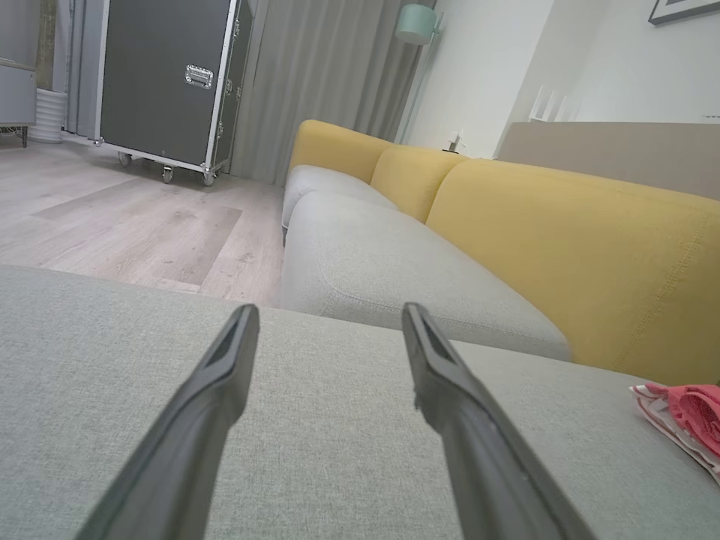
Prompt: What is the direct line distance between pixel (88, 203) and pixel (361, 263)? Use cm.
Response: My estimate is 153.5 cm.

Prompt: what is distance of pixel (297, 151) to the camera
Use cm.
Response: Estimated at 277.4 cm.

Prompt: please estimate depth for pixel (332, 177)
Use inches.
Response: The depth is 87.0 in.

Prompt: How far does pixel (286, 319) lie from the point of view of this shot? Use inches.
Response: Estimated at 16.1 in.

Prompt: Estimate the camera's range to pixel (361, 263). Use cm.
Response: 74.5 cm, roughly.

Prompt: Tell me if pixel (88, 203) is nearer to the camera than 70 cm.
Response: no

